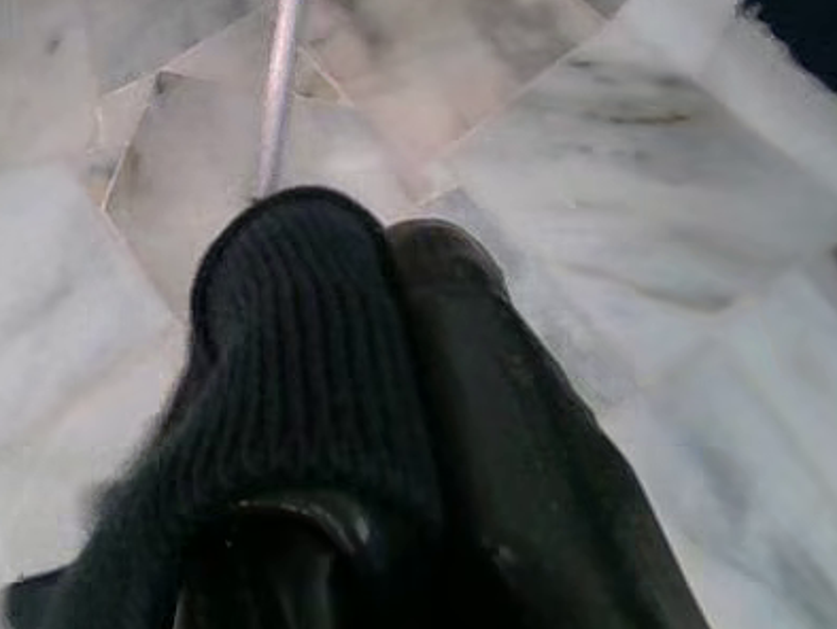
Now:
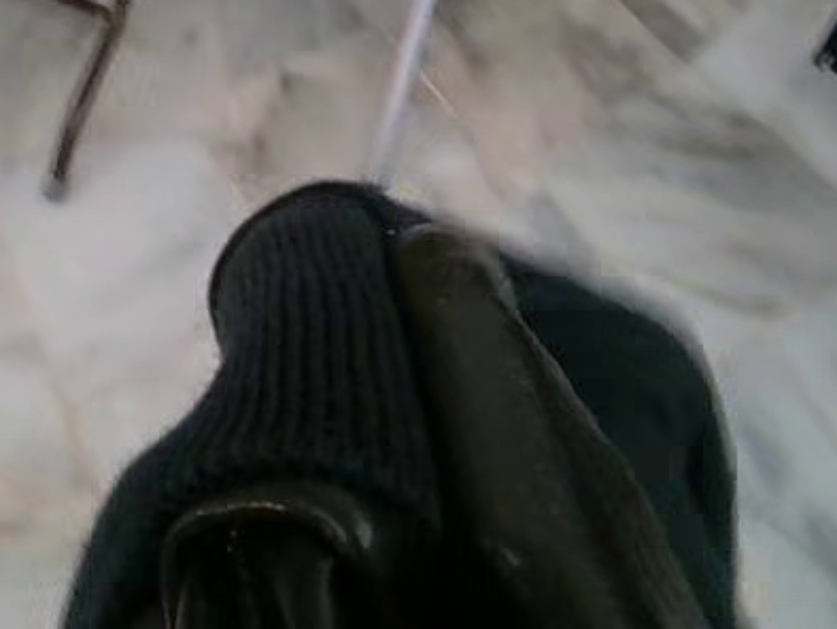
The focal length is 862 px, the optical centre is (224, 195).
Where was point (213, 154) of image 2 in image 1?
[80, 179]
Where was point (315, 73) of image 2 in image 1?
[194, 70]
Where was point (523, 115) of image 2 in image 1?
[430, 98]
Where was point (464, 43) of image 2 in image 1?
[359, 20]
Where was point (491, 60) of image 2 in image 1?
[391, 37]
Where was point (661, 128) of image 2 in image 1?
[584, 98]
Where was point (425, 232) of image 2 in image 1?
on the gripper
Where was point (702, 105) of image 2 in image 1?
[627, 66]
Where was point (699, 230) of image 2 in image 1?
[633, 215]
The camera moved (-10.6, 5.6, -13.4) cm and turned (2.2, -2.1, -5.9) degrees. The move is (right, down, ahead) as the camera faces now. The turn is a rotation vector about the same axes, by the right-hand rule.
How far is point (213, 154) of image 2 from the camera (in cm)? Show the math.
Match in image 1: (80, 179)
Lens distortion: small
With the camera's turn undone = (80, 179) rotated by (-2.2, 2.1, 5.9) degrees = (113, 199)
Parallax in x = 113 - 213 = -100 px
Pixels from centre = 113 - 224 = -111 px
Depth = (focal length * move right - pixels from centre * move ahead) / parallax = (862 * (-10.6) - (-111) * (-13.4)) / (-100) = (-9137.2 - 1487.4) / (-100) = -10624.6 / (-100) = 106.2 cm
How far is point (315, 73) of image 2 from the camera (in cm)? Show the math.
Match in image 1: (194, 70)
Lens distortion: small
With the camera's turn undone = (194, 70) rotated by (-2.2, 2.1, 5.9) degrees = (237, 103)
Parallax in x = 237 - 315 = -78 px
Pixels from centre = 237 - 224 = 13 px
Depth = (focal length * move right - pixels from centre * move ahead) / parallax = (862 * (-10.6) - 13 * (-13.4)) / (-78) = (-9137.2 - (-174.2)) / (-78) = -8963 / (-78) = 114.9 cm
